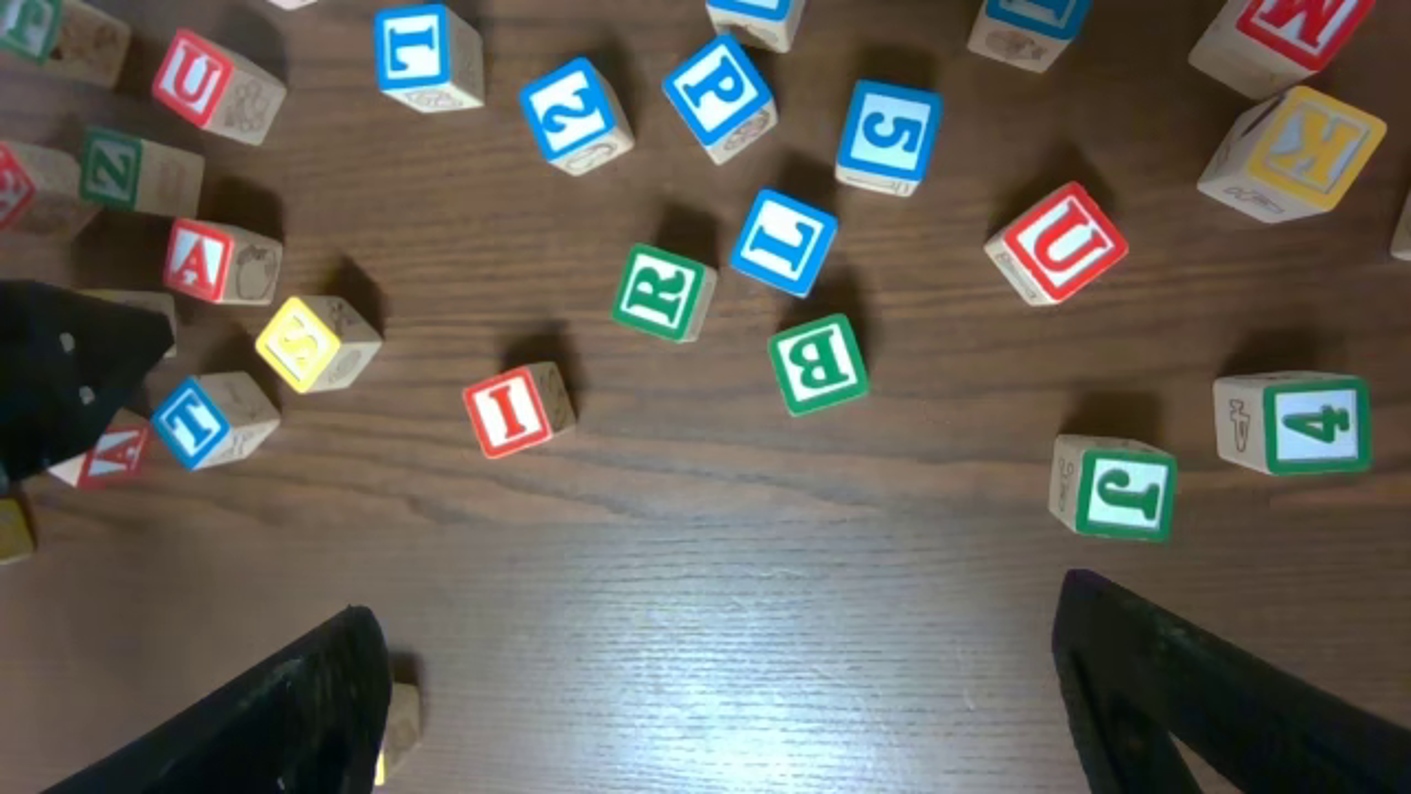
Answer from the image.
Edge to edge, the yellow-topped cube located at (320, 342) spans 4.2cm.
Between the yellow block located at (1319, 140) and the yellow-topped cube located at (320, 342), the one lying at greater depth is the yellow-topped cube.
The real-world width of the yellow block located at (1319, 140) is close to 3.0cm.
